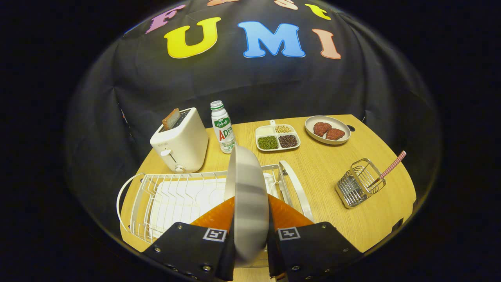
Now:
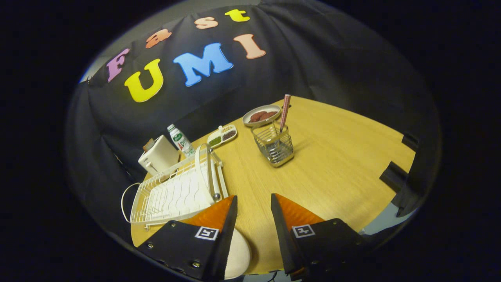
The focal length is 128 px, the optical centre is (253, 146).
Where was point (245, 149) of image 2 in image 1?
[313, 172]
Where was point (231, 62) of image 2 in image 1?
[303, 51]
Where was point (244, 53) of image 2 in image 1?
[320, 48]
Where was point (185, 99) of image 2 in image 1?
[236, 71]
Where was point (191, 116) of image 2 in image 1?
[236, 94]
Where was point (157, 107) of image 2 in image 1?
[195, 70]
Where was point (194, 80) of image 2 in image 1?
[256, 53]
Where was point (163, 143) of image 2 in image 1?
[195, 122]
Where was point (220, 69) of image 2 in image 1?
[289, 53]
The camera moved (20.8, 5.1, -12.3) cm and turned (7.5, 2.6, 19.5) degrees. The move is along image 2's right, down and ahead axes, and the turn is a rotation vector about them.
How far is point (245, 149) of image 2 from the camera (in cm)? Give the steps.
Match in image 1: (313, 172)
Lens distortion: too large to triangulate
Depth ≈ 45.7 cm
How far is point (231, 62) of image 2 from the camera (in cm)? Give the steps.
Match in image 1: (303, 51)
Lens distortion: too large to triangulate
Depth ≈ 68.3 cm
